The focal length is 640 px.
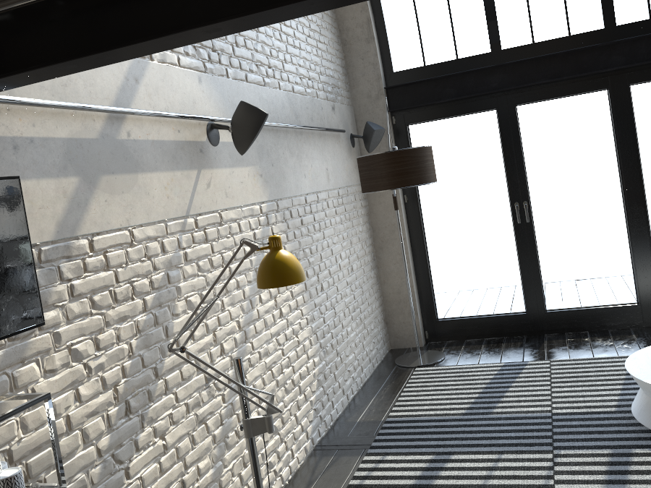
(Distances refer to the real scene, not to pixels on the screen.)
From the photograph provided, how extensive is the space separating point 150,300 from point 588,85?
464 cm

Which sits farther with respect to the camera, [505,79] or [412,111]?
[412,111]

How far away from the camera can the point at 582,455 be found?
373 cm

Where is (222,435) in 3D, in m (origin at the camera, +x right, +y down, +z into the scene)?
(-0.53, 0.98, 3.36)

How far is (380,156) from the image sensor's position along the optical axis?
4.41 meters

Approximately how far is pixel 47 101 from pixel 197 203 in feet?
3.68

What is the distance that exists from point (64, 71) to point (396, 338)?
508 centimetres

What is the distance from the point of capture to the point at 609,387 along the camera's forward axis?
15.3 feet

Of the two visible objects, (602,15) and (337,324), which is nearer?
(337,324)

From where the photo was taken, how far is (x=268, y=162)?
169 inches

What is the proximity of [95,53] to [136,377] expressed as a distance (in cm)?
145

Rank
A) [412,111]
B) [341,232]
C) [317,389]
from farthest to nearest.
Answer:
1. [412,111]
2. [341,232]
3. [317,389]

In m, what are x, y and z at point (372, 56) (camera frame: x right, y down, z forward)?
(0.47, -1.86, 6.25)

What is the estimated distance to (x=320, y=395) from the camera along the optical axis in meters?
4.69

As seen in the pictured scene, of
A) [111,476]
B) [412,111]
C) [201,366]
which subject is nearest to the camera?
[111,476]

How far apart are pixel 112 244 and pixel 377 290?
4021mm

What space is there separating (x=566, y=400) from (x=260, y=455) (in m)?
2.22

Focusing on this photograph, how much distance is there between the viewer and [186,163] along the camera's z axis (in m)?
3.31

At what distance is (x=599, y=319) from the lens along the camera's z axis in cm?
606

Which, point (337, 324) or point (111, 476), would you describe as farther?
point (337, 324)

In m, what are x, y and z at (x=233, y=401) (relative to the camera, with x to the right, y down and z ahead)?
(-0.49, 0.85, 3.51)

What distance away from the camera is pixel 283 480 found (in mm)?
3967

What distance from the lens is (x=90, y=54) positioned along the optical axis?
1855mm
